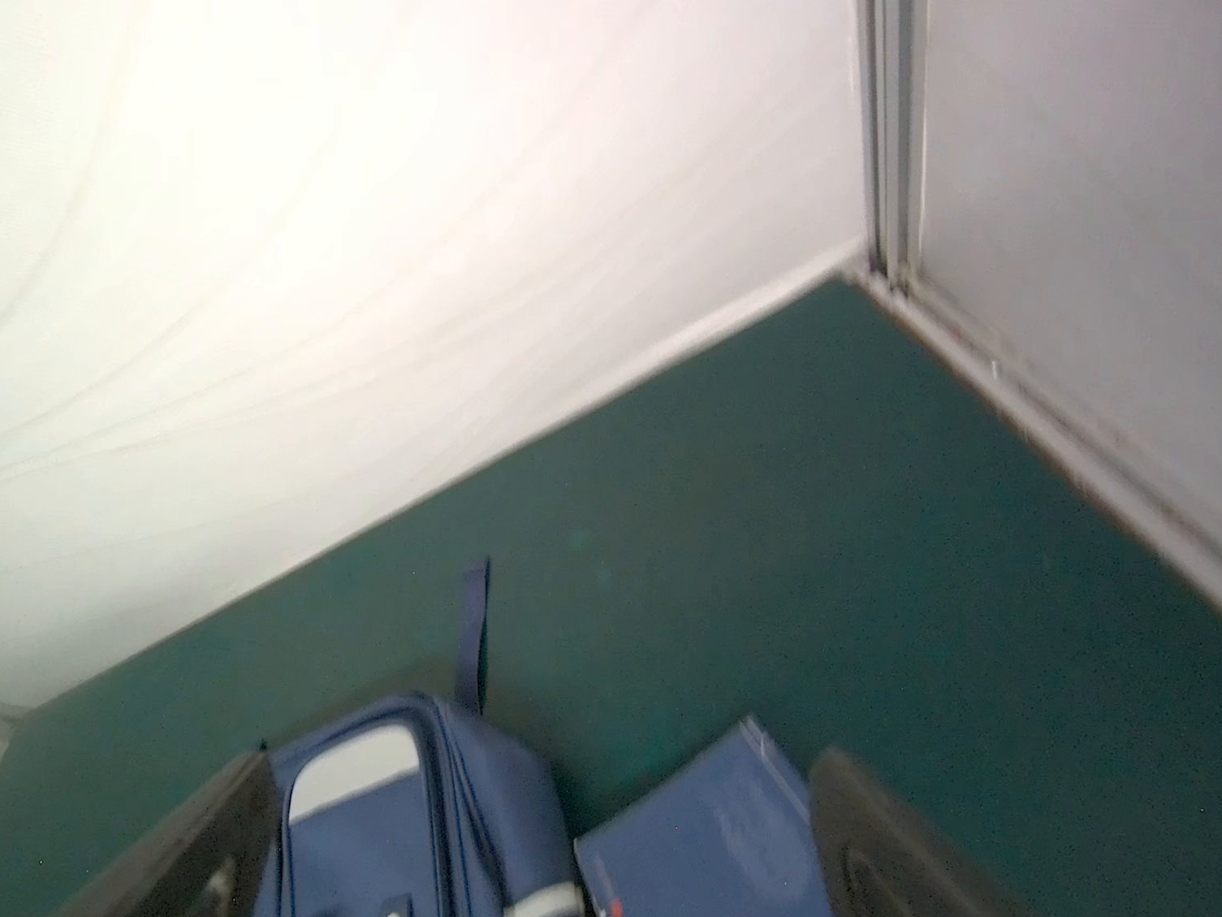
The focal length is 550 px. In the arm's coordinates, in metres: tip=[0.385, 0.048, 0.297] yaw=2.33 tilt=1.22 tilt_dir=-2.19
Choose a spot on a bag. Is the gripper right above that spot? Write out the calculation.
Bag: pixel (411, 827)
Going straight down, the gripper lands at: (764, 904)
Gap right in the image: about -0.188 m
Gap up in the image: about 0.039 m
Image right, in the arm's axes = (cos(yaw), sin(yaw)) = (cos(2.33), sin(2.33)) = (-0.688, 0.725)
Image up, in the arm's axes = (-sin(yaw), cos(yaw)) = (-0.725, -0.688)
Move = gap right * image right + gap up * image up = -0.188 * (-0.688, 0.725) + 0.039 * (-0.725, -0.688) = (0.101, -0.163) m
New position = tip + move = (0.385, 0.048) + (0.101, -0.163) = (0.486, -0.115) m
Distance to move = sqrt(0.101^2 + (-0.163)^2) = 0.192 m
Lined up (within 0.02 m)? 0.192 >= 0.02, so no
